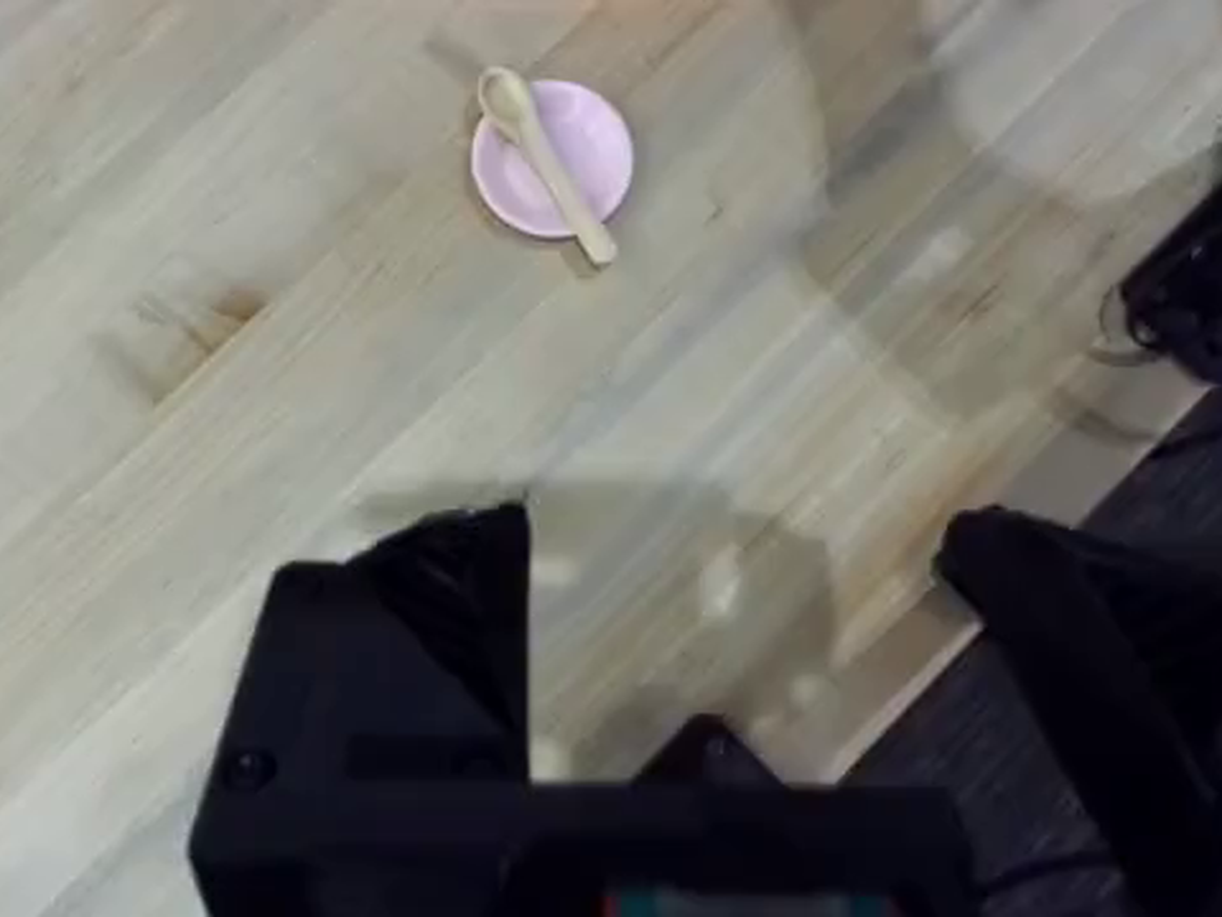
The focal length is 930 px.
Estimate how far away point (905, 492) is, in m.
0.46
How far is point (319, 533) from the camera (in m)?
0.44
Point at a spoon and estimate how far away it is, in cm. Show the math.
Location: (507, 105)
Edge pixels: (489, 69), (596, 263)
Apparent span = √((596 − 489)² + (263 − 69)²) = 222 px
True span ≈ 11.4 cm
Distance = focal length × true span ÷ apparent span = 930 × 11.4 ÷ 222 = 47.8 cm
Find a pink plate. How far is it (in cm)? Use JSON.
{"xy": [581, 123], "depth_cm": 45.9}
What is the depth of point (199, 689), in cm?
43.4
